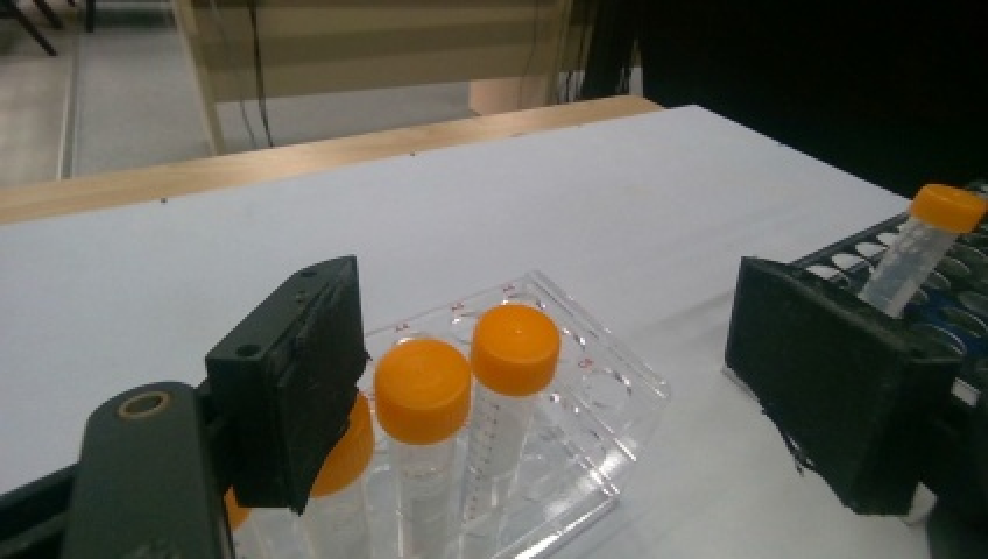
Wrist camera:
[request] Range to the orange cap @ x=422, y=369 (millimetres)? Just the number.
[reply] 108
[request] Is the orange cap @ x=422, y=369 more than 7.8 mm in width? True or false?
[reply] True
